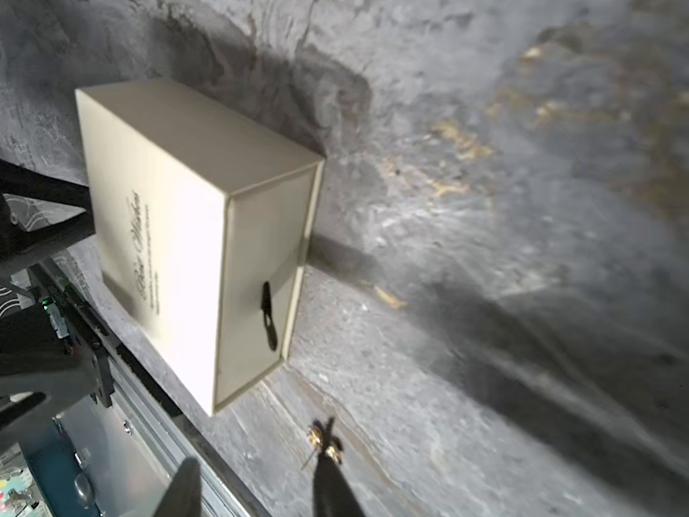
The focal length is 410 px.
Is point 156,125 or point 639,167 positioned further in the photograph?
point 156,125

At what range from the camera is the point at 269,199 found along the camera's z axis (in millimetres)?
102

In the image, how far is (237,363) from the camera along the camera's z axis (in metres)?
0.129

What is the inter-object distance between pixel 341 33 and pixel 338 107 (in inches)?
0.62

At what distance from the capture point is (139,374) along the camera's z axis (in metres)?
0.294

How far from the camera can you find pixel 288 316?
14.1 cm

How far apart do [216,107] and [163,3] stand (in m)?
0.042

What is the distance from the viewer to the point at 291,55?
10.8cm

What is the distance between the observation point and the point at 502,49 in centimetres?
8.0

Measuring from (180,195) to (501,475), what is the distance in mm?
105

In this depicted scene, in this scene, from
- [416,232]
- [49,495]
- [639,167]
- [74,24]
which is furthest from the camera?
[49,495]

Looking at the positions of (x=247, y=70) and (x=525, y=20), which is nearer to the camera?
(x=525, y=20)

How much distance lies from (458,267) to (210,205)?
0.059 metres

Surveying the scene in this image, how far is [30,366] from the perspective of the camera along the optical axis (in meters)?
0.121

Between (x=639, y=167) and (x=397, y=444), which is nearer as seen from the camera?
(x=639, y=167)

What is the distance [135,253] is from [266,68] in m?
0.073

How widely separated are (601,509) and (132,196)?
0.458ft

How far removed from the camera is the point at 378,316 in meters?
0.120

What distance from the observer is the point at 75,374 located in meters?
0.130

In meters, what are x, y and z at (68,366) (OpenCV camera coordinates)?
(-0.097, 0.036, 0.130)

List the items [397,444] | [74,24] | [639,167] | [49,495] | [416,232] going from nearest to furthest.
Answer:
[639,167], [416,232], [397,444], [74,24], [49,495]

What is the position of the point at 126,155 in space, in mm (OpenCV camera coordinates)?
(-67, -29, 114)

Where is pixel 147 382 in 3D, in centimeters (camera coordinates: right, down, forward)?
(-15.0, 8.8, 28.9)
